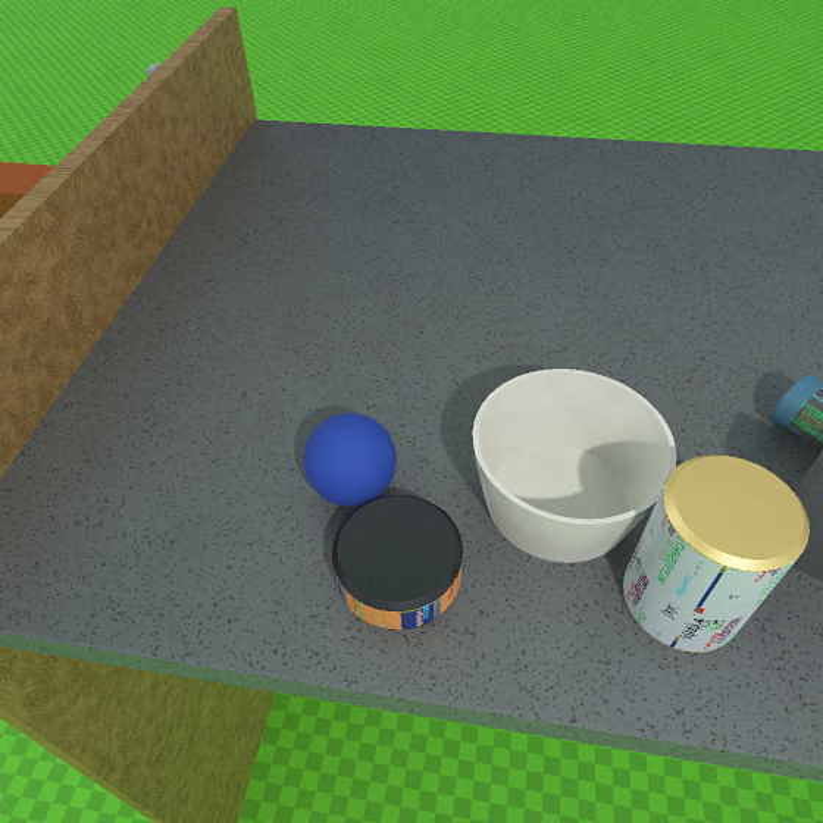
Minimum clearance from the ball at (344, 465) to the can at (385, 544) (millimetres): 4mm
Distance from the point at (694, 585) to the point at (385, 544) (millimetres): 183mm
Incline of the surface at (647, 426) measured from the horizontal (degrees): 81 deg
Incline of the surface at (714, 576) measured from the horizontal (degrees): 90 deg
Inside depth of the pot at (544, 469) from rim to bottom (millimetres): 67mm
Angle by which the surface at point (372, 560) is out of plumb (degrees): 90 deg
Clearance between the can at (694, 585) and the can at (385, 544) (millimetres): 106mm
